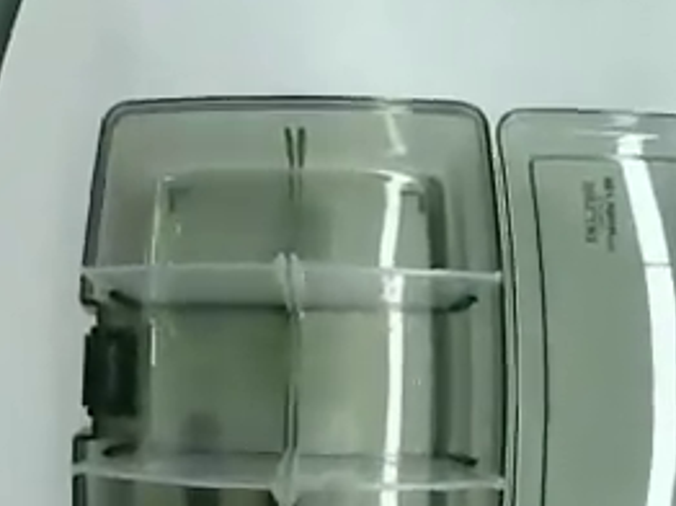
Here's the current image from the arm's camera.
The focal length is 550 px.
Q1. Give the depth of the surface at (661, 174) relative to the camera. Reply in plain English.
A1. Its depth is about 0.159 m.

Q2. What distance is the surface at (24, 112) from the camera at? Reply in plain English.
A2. Close to 0.205 m.

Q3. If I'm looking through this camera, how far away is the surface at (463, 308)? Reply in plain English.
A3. Its depth is about 0.173 m.

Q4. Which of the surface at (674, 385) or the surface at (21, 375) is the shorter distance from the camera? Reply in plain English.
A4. The surface at (674, 385) is closest.

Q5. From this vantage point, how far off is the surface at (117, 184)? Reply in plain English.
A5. Approximately 0.158 m.

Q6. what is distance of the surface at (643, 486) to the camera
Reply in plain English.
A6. Maybe 0.135 m.

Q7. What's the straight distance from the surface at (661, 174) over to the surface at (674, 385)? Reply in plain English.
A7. ~0.068 m

